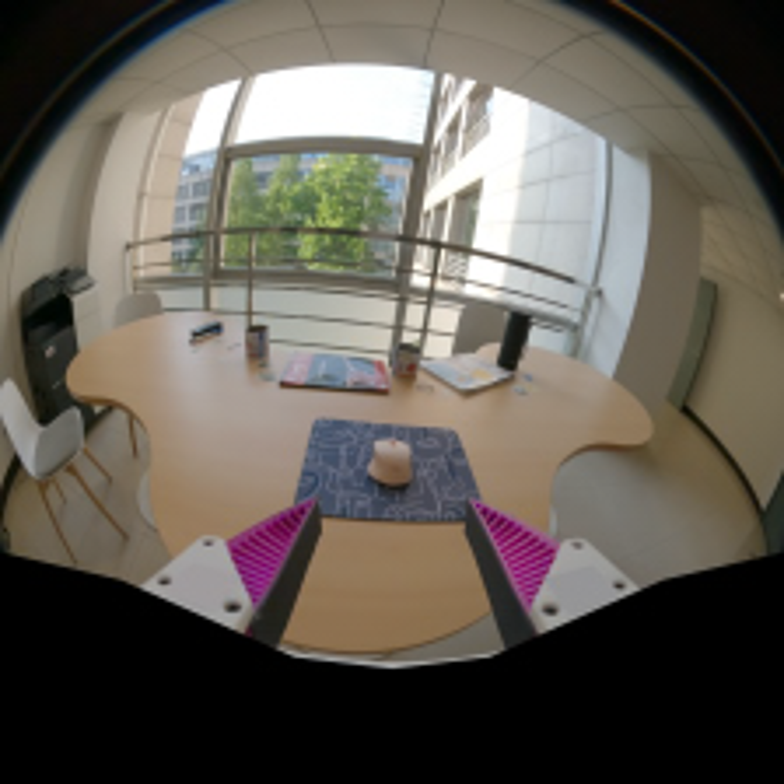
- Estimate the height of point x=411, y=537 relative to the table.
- It's 0.0 cm up.
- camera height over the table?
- It's 36.9 cm up.
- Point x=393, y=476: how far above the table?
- Its height is 2.1 cm.
